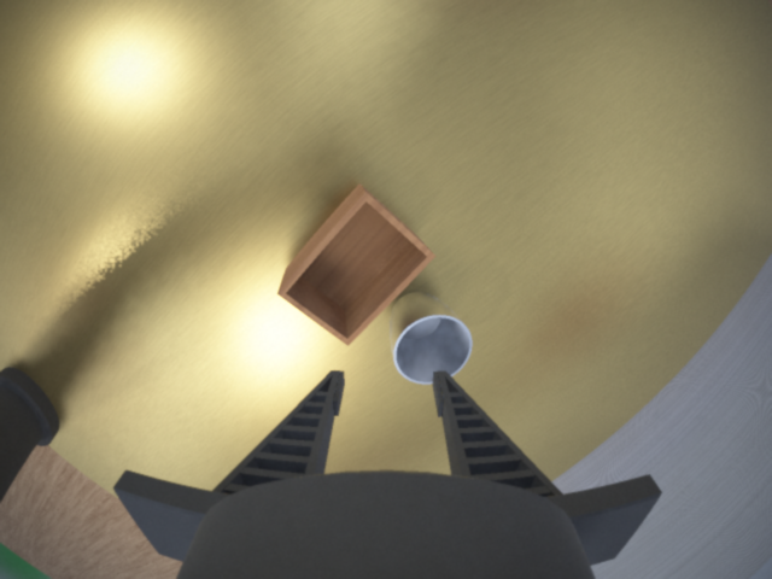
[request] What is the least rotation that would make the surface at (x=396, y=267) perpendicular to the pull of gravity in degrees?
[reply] 90
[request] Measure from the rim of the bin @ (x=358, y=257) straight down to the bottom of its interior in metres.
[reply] 0.038
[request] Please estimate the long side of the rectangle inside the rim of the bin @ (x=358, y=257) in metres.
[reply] 0.063
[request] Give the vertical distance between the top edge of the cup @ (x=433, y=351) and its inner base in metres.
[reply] 0.044
